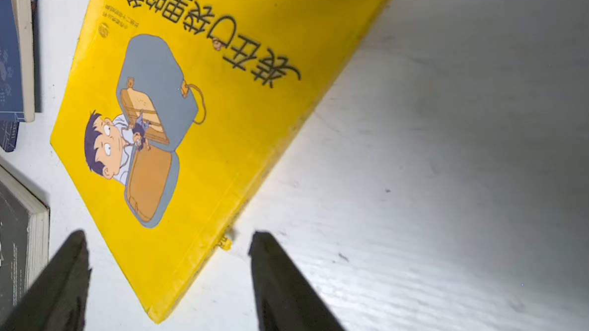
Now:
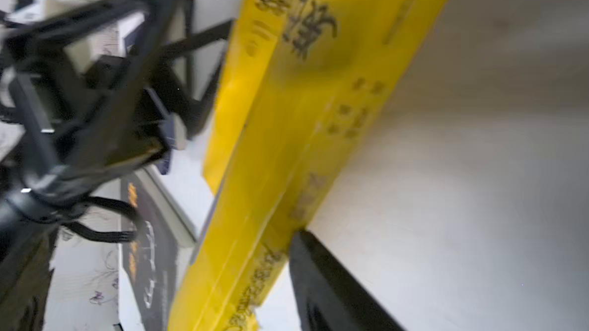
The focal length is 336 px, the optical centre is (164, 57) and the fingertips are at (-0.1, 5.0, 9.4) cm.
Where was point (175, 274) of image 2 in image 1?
[26, 241]
